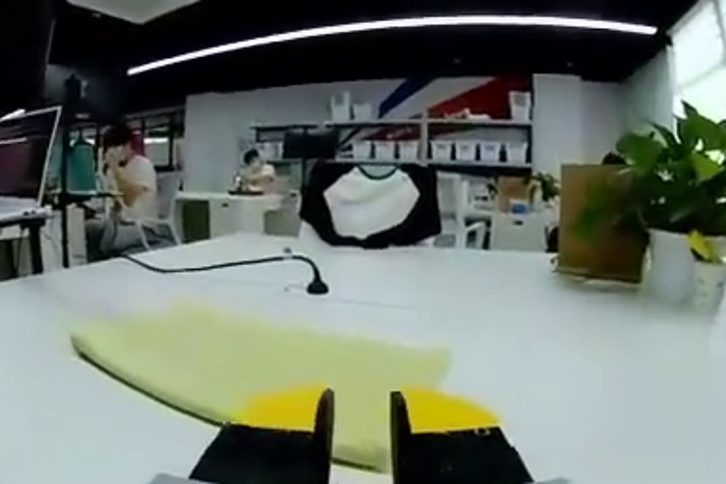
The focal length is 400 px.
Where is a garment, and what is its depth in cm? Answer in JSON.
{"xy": [352, 205], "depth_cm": 132.9}
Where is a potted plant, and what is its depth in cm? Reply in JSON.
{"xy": [692, 180], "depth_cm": 48.9}
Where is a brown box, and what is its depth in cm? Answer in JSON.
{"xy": [613, 252], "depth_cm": 74.2}
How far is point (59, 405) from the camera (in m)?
0.237
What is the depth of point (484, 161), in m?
4.893
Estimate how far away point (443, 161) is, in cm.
503.2
